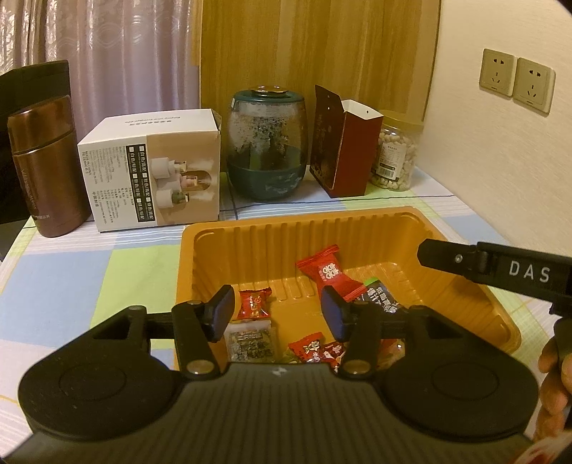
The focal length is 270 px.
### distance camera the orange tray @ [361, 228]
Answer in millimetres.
around 289 millimetres

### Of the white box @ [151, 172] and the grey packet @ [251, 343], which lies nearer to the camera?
the grey packet

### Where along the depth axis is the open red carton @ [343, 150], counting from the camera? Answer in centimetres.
around 38.8 centimetres

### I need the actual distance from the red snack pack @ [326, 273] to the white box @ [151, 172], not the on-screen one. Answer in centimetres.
around 23.7 centimetres

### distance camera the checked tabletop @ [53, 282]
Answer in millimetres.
around 236 millimetres

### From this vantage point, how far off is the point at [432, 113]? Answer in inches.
around 20.6 inches

